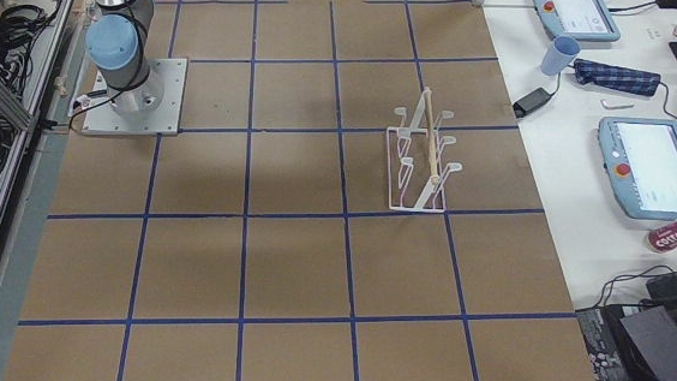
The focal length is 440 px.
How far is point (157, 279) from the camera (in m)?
0.988
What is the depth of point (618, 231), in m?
1.115
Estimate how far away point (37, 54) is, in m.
2.172
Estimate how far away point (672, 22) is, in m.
1.460
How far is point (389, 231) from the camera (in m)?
1.038
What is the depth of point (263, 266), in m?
1.001
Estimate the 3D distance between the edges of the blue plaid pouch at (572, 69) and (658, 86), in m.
0.241
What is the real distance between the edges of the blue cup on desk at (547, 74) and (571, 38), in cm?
12.1
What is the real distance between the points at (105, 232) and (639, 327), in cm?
115.9
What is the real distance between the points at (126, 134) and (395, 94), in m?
0.737
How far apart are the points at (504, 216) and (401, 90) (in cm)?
42.4
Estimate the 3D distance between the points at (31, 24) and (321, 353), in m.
2.236
